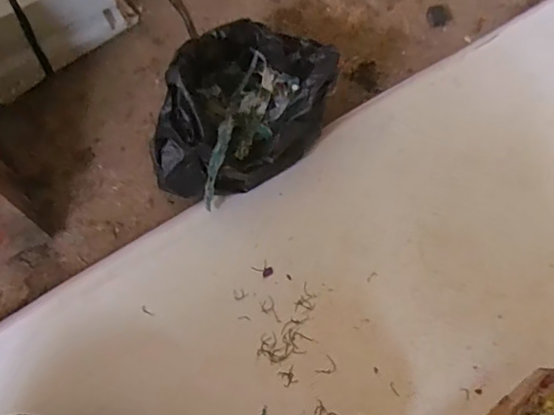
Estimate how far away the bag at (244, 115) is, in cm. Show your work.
Edges: (267, 26), (208, 210)
Real span ≈ 19.5 cm
Apparent span = √((267 - 208)² + (210 - 26)²) = 193 px
Focal length ≈ 480 px
Distance from the camera = focal length · real span / apparent span = 480 · 19.5 / 193 = 48.5 cm
